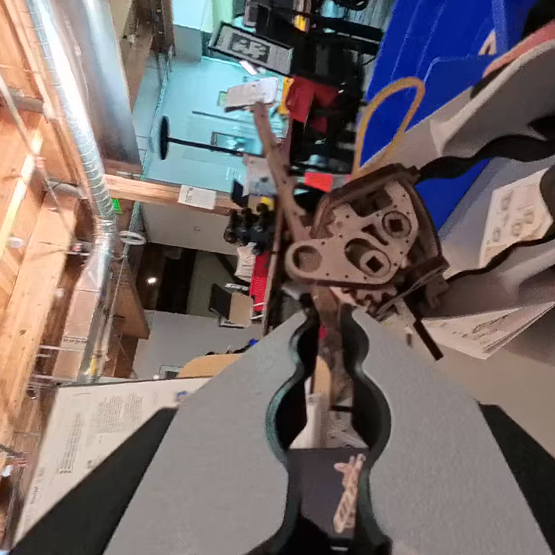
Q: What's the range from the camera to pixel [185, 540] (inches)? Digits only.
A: 2.6
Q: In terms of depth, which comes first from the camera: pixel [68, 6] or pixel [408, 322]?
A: pixel [408, 322]
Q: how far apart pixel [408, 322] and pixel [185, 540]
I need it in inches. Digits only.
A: 4.2
